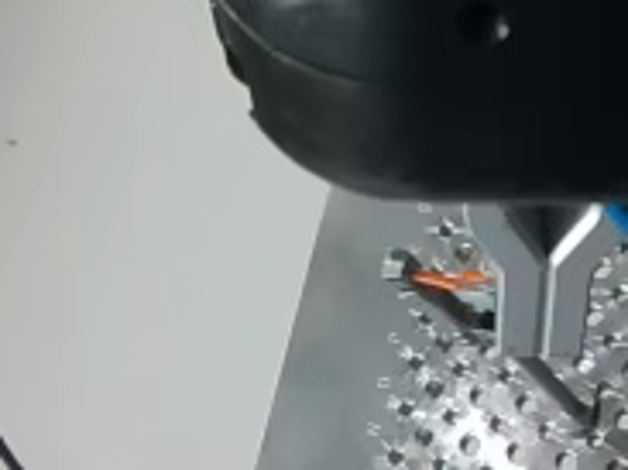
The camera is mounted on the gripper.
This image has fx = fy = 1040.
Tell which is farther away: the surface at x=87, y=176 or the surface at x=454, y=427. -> The surface at x=87, y=176
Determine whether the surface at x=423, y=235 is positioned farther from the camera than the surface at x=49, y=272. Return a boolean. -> False
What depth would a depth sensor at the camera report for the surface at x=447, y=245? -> 0.45 m
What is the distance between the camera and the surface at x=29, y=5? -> 1.69 m
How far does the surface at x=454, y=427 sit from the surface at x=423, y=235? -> 0.09 m
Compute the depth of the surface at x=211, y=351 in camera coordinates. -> 1.32 m
